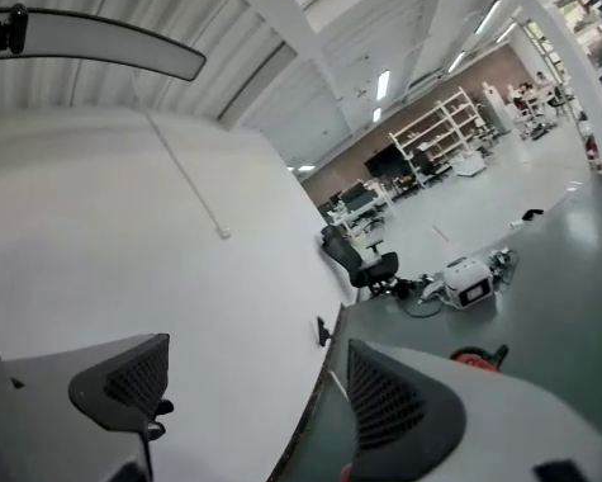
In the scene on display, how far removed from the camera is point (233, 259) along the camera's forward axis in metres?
1.17

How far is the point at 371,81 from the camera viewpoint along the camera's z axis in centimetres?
323.5

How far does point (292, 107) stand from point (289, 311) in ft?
9.61

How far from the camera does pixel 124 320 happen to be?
1.699 ft

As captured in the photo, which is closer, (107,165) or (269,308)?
(107,165)

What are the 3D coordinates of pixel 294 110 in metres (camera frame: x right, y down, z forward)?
(-0.031, -2.144, 2.858)

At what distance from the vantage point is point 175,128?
50.32 inches

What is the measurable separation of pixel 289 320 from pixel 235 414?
72.2 cm

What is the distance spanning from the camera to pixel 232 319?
0.96 meters

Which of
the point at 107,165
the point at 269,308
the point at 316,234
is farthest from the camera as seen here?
the point at 316,234

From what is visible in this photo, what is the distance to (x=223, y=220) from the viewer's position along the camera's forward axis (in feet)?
4.16

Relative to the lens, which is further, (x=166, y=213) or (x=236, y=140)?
(x=236, y=140)

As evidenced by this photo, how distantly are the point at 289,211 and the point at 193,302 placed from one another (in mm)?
1589

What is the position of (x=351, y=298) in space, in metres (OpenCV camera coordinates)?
(0.670, 0.738, 2.452)

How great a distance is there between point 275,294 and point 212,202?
810 millimetres

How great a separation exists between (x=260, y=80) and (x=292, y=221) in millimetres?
1557

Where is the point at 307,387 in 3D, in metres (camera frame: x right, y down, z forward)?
(0.083, 1.010, 1.148)

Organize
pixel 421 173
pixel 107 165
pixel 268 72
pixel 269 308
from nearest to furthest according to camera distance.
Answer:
pixel 107 165 → pixel 269 308 → pixel 268 72 → pixel 421 173

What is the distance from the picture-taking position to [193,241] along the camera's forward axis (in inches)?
38.35

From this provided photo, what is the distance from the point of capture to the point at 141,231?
73.6cm

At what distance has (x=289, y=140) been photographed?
151.28 inches

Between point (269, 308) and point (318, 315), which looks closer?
point (269, 308)

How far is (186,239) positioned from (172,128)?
1.08 meters
